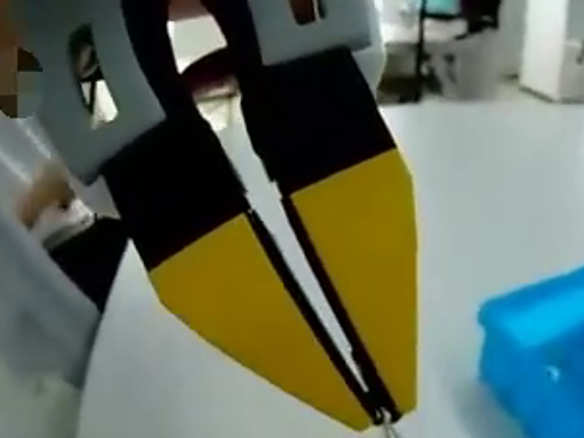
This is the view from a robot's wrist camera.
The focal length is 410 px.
Estimate how far from the lens the spot at (x=348, y=272) is. about 0.081 meters
Estimate how far from the lens the spot at (x=482, y=402) is. about 0.218 meters
Estimate how far from the lens the spot at (x=561, y=22) is. about 2.506 meters
Estimate how far from the lens the spot at (x=546, y=349) is. about 0.233 meters
